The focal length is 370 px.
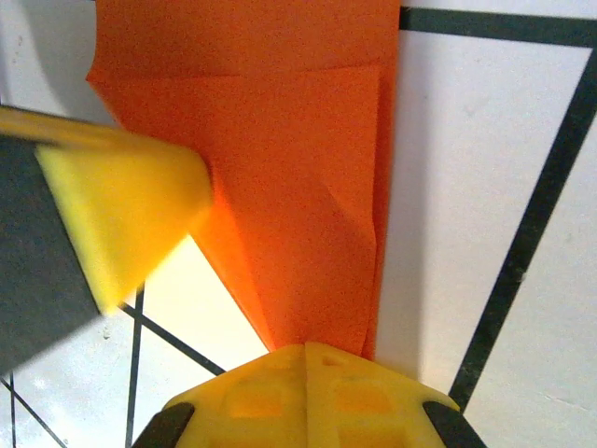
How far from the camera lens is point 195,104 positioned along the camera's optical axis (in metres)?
0.10

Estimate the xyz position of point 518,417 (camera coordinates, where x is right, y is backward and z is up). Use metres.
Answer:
(0.042, -0.070, -0.037)

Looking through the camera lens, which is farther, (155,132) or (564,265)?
(155,132)

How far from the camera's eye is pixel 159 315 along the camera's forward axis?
0.405 ft

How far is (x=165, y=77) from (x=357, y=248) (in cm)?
7.1

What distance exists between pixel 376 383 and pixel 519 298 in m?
0.03

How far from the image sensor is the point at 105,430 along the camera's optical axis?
15.7 cm

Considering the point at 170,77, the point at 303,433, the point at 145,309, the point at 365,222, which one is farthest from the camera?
the point at 145,309

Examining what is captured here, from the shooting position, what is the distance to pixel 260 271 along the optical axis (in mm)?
95

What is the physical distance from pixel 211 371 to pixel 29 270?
6.5 centimetres

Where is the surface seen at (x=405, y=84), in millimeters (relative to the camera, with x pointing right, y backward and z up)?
(21, -71, 28)

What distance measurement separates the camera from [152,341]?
0.13 metres

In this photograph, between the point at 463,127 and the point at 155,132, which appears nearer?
the point at 463,127

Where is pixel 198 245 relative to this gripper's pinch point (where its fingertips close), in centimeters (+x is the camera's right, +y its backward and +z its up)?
(-3.1, -1.3, 3.0)

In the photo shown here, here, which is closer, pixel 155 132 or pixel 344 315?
pixel 344 315

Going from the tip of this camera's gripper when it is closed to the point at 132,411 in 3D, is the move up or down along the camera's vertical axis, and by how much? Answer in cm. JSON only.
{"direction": "down", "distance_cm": 3.7}

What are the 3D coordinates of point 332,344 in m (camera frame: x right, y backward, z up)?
(0.008, -0.088, -0.028)

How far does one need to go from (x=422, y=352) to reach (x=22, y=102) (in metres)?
0.17

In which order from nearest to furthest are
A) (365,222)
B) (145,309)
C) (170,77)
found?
(365,222), (170,77), (145,309)

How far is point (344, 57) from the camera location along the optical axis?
75 mm

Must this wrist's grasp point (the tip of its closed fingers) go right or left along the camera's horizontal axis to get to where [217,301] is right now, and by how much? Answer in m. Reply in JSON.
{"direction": "left", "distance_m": 0.026}

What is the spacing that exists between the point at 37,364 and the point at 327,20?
20.6cm

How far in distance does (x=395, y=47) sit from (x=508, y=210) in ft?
0.12

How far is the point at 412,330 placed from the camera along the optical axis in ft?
0.26

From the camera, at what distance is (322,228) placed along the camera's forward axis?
0.08 m

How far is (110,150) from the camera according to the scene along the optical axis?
7.3 centimetres

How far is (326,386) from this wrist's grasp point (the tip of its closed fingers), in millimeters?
25
